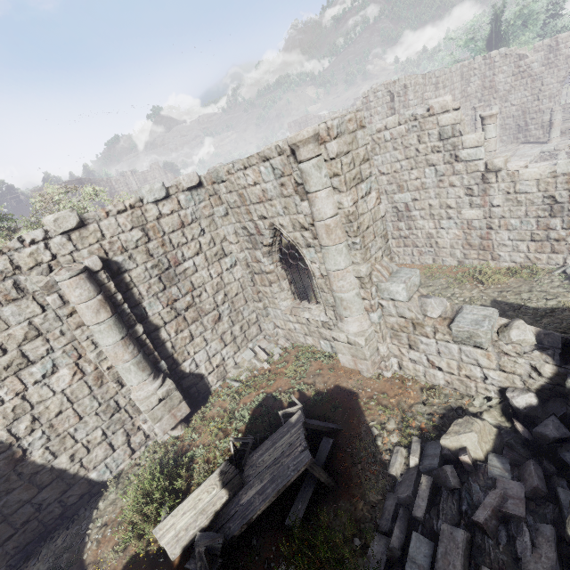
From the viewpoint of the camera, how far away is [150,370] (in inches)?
308

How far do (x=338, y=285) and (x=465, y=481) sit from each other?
14.0 feet

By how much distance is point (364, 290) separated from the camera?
22.4 ft

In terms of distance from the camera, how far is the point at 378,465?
5.94 meters

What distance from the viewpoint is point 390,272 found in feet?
22.5

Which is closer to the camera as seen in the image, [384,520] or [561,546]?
[561,546]

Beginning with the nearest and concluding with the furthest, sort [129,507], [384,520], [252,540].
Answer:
[384,520] → [252,540] → [129,507]

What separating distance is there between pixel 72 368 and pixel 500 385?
9.85 meters

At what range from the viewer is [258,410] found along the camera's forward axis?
8.43 meters

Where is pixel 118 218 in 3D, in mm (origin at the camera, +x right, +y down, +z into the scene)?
(-4360, -1732, 7441)

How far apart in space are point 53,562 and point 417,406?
904 cm

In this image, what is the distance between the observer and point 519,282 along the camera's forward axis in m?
9.54

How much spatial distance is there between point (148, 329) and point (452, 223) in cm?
1150

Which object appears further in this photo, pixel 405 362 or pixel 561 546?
pixel 405 362

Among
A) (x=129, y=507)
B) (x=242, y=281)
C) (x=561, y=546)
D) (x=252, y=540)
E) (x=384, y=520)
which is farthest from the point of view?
(x=242, y=281)

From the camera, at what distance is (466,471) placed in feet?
16.6

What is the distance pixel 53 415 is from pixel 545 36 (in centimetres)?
4916

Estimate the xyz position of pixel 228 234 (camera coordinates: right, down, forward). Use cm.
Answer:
(-189, -168, 953)

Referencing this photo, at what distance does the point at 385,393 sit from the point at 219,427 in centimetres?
475

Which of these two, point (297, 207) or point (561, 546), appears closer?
point (561, 546)

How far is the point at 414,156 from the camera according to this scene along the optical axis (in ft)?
35.7

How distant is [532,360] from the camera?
5262 mm

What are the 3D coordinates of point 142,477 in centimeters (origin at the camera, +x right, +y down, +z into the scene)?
(-385, 519, 767)
